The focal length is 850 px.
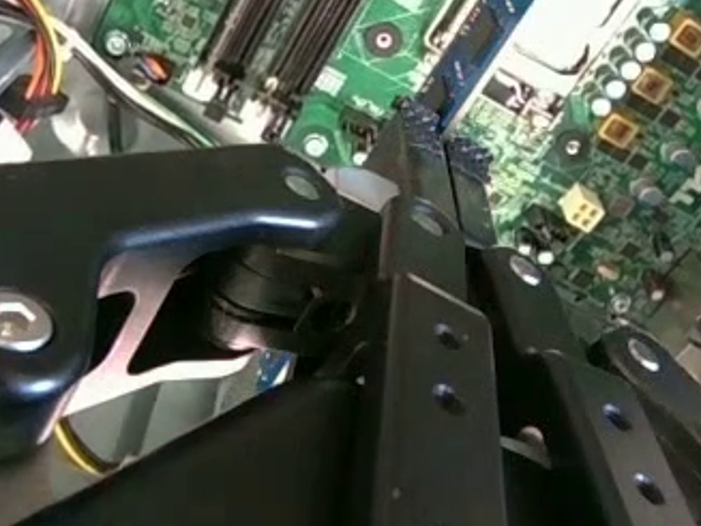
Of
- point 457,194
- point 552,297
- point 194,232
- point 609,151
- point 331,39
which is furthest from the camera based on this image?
point 609,151

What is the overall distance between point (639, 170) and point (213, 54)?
15.0 centimetres

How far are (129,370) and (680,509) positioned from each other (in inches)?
2.45

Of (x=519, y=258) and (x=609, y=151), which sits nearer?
(x=519, y=258)

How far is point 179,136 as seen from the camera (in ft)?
0.95

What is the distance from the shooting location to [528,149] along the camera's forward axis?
0.29m

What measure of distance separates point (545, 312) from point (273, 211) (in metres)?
0.04

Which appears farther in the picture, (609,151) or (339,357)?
(609,151)

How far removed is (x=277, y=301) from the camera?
112 mm

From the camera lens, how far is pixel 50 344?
74mm

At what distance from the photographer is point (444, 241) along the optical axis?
120mm

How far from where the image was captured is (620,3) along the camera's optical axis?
254 mm

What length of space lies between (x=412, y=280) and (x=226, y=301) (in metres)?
0.03

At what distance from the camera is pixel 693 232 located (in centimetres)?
30.6

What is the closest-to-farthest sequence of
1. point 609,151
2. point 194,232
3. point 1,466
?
1. point 1,466
2. point 194,232
3. point 609,151

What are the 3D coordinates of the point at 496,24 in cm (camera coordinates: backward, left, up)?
(-18.0, -3.1, 5.1)

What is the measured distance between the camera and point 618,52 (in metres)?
0.27

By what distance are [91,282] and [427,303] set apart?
37mm

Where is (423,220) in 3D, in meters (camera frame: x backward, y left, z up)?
(-0.125, -0.011, 0.006)

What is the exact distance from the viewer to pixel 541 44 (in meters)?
0.26

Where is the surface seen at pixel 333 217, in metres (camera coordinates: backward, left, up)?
(-0.114, 0.002, 0.006)

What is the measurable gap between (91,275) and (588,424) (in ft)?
0.17

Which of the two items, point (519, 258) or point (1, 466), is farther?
point (519, 258)
